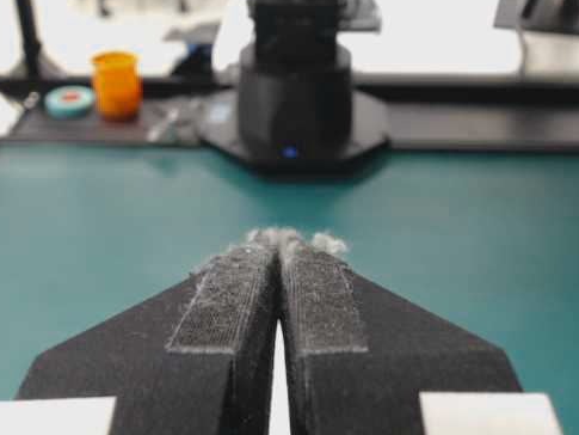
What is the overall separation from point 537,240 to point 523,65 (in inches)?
18.98

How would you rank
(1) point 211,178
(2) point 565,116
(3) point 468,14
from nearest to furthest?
(1) point 211,178
(2) point 565,116
(3) point 468,14

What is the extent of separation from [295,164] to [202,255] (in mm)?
159

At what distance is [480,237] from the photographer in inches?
27.66

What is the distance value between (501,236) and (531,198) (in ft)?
0.276

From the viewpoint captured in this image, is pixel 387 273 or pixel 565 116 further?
pixel 565 116

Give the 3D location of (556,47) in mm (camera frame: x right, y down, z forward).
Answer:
(405, -258, 1177)

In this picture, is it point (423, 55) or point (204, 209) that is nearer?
point (204, 209)

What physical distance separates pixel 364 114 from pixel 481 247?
9.92 inches

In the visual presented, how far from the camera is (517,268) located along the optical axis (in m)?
0.660

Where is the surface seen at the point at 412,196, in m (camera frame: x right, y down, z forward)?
(0.122, -0.021, 0.769)

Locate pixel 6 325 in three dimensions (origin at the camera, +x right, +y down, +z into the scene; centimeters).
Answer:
(-21.5, 8.2, 58.8)

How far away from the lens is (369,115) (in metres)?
0.877

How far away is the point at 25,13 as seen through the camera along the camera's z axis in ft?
3.290

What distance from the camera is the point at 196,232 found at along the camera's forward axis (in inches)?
27.87

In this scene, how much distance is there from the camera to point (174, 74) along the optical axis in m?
1.023

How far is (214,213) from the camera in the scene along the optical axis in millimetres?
739

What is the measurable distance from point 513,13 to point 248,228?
2.702ft

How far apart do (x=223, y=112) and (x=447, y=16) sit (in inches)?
23.13

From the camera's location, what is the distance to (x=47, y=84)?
1.007 meters

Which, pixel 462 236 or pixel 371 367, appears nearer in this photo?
pixel 371 367

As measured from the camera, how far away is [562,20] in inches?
50.40

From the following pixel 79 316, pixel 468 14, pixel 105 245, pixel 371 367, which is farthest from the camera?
pixel 468 14
